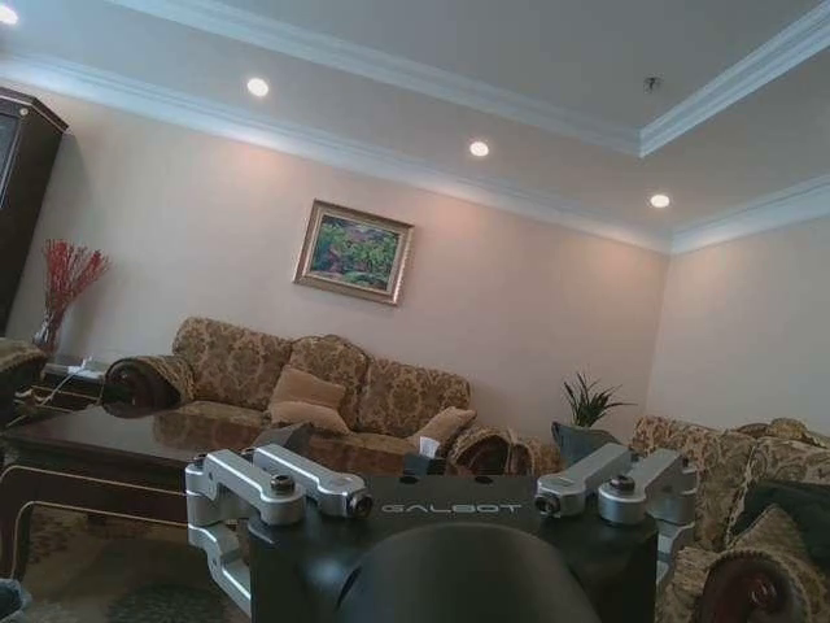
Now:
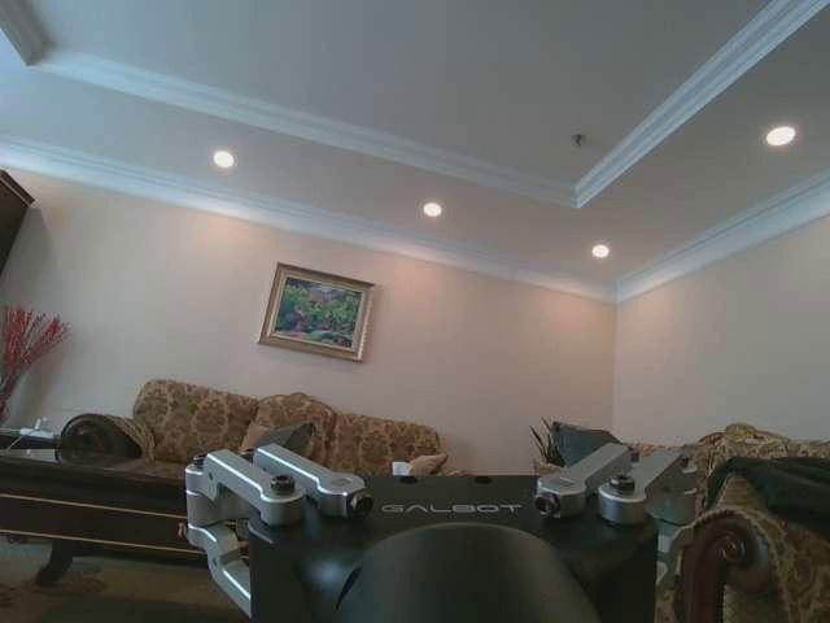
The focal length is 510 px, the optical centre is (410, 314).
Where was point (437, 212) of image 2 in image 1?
[484, 152]
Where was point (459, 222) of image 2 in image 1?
[507, 163]
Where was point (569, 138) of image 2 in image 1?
[642, 81]
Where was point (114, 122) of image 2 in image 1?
[143, 45]
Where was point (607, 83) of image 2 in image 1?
[695, 22]
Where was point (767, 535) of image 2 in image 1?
[804, 590]
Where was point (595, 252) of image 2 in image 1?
[654, 201]
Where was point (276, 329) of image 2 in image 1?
[312, 268]
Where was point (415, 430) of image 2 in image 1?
[447, 379]
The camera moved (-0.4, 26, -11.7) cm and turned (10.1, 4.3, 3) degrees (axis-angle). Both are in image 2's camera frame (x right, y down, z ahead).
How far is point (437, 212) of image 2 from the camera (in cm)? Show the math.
Match in image 1: (484, 152)
Lens distortion: small
Without the rotation = (484, 152) rotated by (-10.1, -4.3, -3) degrees = (437, 245)
Disparity in y = 245 - 212 = 33 px
Pixels from centre = 245 - 314 = -69 px
Depth = (focal length * move down - pixels from centre * move ahead) / disparity = (510 * 26 - (-69) * (-11.7)) / 33 = (13260 - 807.3) / 33 = 12452.7 / 33 = 377.4 cm
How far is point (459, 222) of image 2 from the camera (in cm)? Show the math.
Match in image 1: (507, 163)
Lens distortion: small
Without the rotation = (507, 163) rotated by (-10.1, -4.3, -3) degrees = (460, 254)
Disparity in y = 254 - 222 = 32 px
Pixels from centre = 254 - 314 = -60 px
Depth = (focal length * move down - pixels from centre * move ahead) / disparity = (510 * 26 - (-60) * (-11.7)) / 32 = (13260 - 702) / 32 = 12558 / 32 = 392.4 cm
